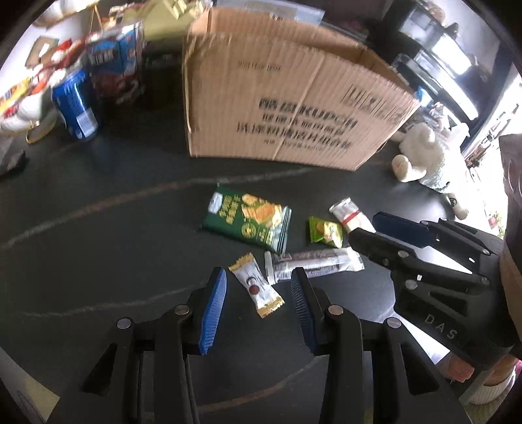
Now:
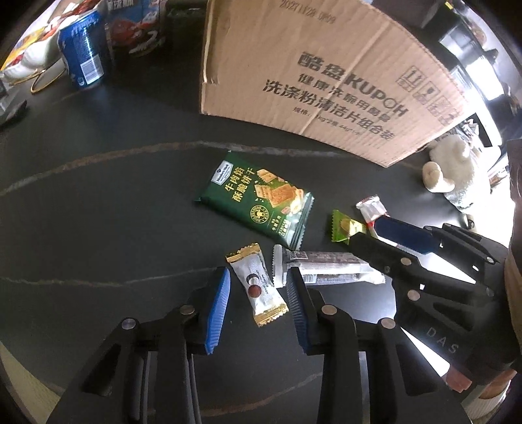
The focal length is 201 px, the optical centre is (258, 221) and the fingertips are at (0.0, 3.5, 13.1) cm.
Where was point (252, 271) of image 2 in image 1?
[249, 274]
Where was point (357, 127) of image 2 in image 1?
[318, 144]
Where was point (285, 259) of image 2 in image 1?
[274, 261]
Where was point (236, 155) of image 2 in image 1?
[223, 186]
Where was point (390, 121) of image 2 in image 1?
[345, 134]
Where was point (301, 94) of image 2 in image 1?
[267, 129]
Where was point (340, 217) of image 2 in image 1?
[315, 222]
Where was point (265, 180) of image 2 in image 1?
[249, 203]
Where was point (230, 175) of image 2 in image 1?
[222, 203]
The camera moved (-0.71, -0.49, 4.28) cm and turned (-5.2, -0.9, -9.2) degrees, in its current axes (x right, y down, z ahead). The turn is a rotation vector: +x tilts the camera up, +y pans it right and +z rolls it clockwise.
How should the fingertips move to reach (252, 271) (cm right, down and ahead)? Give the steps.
In image 1: (249, 274)
Lens distortion: small
With the camera's turn undone = (249, 274) rotated by (5.2, 0.9, 9.2) degrees = (246, 253)
Disparity in y = 253 - 271 = -18 px
Pixels from centre = 253 - 221 = 32 px
Depth = (focal length × move down - pixels from centre × move ahead) / disparity = (201 × (-0.49) - 32 × 4.28) / (-18) = (-98.49 - 136.96) / (-18) = -235.45 / (-18) = 13.1 cm
Right of the camera = (x - centre x) × depth / focal length = (252 - 258) × 13.1 / 201 = -0.4 cm
Down from the camera = (y - centre y) × depth / focal length = (271 - 221) × 13.1 / 201 = 3.3 cm
From the fingertips = (right, down, depth) - fingertips = (-0.4, 3.3, 13.1) - (0.0, 3.5, 13.1) = (-0.4, -0.2, 0.0) cm
Would the fingertips close on that exact spot? yes
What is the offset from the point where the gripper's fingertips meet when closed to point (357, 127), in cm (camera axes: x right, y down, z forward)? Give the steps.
In image 1: (318, 144)
Lens distortion: too large to triangulate
Depth ≈ 15.9 cm
Right of the camera ≈ 9.4 cm
Down from the camera ≈ -9.0 cm
From the fingertips = (right, down, depth) - fingertips = (9.4, -9.0, 15.9) - (0.0, 3.5, 13.1) = (9.4, -12.5, 2.8) cm
Would the fingertips close on that exact spot? no
